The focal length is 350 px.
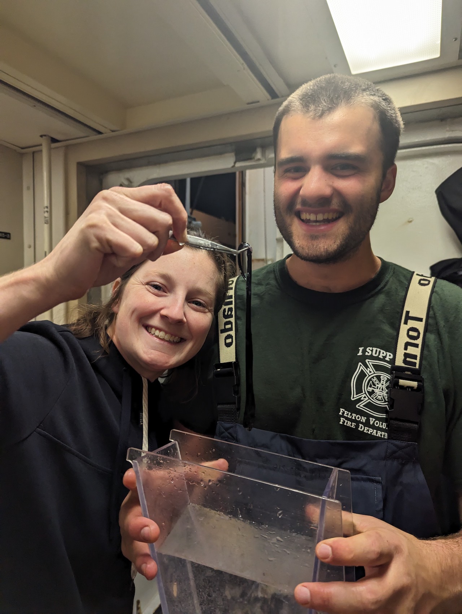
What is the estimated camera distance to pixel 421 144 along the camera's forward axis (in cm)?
75

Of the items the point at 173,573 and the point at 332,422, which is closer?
the point at 173,573

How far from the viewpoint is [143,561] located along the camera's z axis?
560mm

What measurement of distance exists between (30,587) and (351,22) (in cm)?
117

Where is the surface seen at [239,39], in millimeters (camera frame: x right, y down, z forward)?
(17, -527, 680)

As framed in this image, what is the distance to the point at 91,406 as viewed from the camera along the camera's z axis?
2.19 feet

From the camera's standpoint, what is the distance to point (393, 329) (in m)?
0.70

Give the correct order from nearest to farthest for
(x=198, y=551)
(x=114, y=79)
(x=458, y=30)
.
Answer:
(x=198, y=551) → (x=458, y=30) → (x=114, y=79)

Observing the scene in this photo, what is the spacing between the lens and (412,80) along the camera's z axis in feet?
2.34

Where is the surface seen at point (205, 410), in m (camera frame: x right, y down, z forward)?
(-0.06, 0.24, 0.80)

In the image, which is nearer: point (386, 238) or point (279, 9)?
point (279, 9)

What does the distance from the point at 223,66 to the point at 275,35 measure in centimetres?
11

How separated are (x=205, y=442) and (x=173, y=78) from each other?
777 millimetres

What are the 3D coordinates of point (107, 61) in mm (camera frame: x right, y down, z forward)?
(-265, -525, 739)

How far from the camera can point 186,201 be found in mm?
975

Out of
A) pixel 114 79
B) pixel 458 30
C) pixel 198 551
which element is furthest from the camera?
pixel 114 79

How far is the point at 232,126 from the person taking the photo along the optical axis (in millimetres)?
838

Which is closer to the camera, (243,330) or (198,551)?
(198,551)

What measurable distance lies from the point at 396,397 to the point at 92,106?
92 centimetres

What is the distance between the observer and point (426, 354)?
26.3 inches

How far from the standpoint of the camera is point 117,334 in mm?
734

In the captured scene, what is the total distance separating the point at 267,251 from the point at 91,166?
1.84 ft

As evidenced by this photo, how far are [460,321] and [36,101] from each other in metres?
1.02
